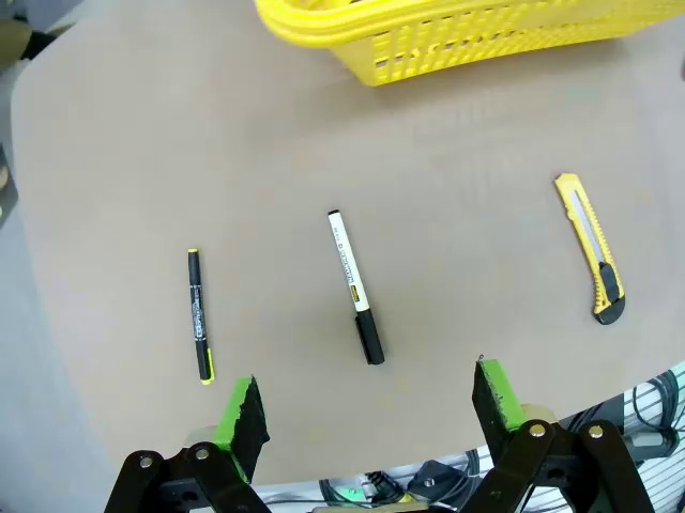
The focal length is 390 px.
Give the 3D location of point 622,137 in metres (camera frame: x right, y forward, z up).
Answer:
(0.266, 0.284, 0.116)

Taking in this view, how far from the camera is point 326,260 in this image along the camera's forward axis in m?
0.334

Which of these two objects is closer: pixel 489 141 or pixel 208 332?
pixel 489 141

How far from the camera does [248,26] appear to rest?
0.318 metres

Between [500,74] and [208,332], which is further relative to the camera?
[208,332]

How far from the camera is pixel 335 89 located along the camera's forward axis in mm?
315

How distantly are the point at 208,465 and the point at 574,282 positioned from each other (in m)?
0.331

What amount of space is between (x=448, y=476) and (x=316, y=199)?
431mm

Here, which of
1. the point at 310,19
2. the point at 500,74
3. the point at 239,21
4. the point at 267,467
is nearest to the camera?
the point at 310,19

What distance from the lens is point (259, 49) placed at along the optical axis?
0.319 m

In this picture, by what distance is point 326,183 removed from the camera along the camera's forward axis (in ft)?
1.069

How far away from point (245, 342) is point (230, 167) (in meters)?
0.164

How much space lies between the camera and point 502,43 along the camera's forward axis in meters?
0.233

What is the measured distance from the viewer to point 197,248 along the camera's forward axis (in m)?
0.349

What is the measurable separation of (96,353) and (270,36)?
39.2 cm

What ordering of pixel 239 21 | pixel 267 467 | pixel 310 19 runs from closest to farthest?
pixel 310 19, pixel 239 21, pixel 267 467

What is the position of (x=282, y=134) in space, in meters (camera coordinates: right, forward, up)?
(-0.052, 0.326, 0.111)

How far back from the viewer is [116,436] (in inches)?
15.54

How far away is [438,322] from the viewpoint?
32.8 centimetres

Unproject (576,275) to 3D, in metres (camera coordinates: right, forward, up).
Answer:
(0.213, 0.306, -0.014)

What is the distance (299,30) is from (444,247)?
0.228 metres

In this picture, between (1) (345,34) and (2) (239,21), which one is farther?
(2) (239,21)

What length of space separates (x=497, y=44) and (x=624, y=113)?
0.541ft
